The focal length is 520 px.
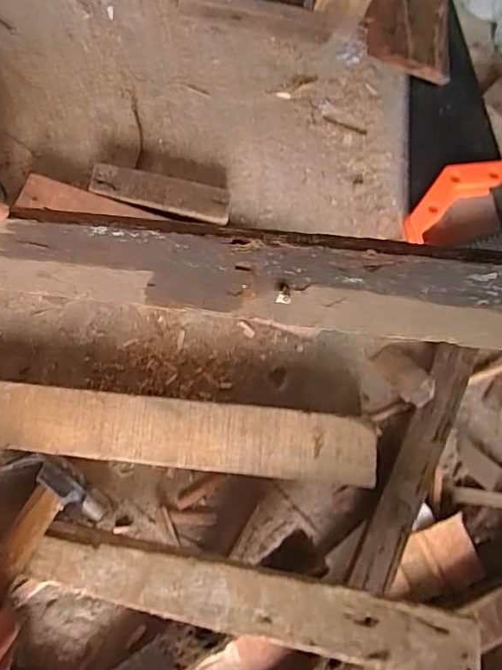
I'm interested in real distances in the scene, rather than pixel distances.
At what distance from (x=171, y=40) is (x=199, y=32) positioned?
3.4 centimetres

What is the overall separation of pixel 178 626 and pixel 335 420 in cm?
20.5

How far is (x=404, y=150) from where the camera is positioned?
56.9 centimetres

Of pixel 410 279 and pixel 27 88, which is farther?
pixel 27 88

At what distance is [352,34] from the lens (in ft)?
1.871

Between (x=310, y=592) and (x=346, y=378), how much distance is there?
0.600 feet

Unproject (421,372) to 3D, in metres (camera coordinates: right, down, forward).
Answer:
(0.144, 0.026, 0.518)

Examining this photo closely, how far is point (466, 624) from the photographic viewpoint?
16.41 inches

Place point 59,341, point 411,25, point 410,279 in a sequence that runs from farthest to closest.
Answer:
point 411,25 → point 59,341 → point 410,279

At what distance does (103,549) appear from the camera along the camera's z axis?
43.3 cm

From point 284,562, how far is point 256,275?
0.235m

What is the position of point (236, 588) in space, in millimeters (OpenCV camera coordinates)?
(-18, 181, 424)

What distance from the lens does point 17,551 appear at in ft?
1.358

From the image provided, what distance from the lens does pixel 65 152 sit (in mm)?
503

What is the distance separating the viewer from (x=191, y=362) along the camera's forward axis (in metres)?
0.501

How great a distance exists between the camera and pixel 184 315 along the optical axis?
19.82 inches

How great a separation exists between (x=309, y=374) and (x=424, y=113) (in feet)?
1.018

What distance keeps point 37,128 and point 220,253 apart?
312mm

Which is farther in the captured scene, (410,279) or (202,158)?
(202,158)

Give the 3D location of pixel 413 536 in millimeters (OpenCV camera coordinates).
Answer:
(126, 160, 503)

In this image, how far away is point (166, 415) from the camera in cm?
45.5

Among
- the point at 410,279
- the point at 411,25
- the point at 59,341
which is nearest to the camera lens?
the point at 410,279
